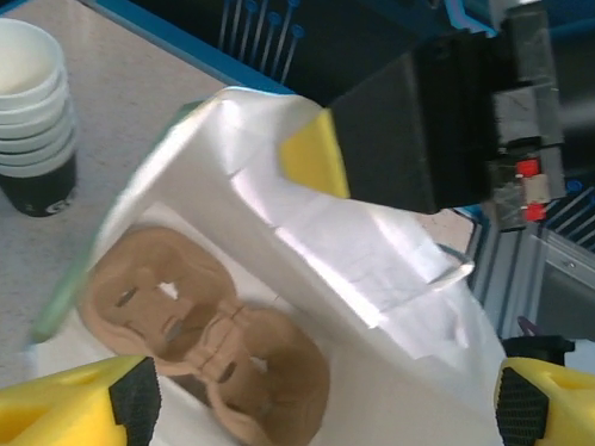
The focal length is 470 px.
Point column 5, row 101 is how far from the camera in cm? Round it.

It's roughly 34cm from the lens.

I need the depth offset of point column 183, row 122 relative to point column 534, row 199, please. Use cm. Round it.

Point column 183, row 122 sits 3cm further back.

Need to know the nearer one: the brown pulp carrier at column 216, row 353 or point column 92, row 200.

The brown pulp carrier at column 216, row 353 is nearer.

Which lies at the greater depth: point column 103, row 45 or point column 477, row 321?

Point column 103, row 45 is the more distant one.

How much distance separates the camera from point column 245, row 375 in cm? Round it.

It's roughly 39cm from the lens.

